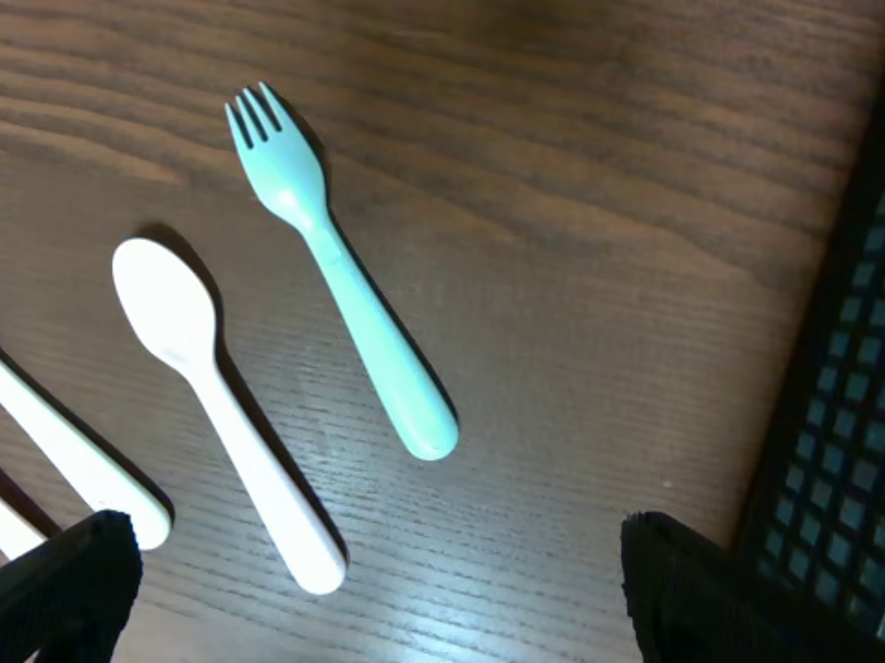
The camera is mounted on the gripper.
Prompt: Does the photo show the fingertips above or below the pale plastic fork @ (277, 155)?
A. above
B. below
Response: B. below

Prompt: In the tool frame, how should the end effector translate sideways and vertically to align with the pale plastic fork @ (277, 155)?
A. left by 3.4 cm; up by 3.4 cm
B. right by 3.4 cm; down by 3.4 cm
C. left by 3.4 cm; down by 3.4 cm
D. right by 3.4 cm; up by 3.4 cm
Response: A. left by 3.4 cm; up by 3.4 cm

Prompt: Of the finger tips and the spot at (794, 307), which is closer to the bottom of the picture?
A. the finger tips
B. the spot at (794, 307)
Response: A. the finger tips

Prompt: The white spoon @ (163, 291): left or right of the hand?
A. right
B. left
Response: B. left

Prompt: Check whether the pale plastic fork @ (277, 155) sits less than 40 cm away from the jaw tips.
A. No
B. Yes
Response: B. Yes

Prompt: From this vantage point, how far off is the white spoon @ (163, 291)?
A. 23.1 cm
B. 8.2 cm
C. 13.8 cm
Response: A. 23.1 cm

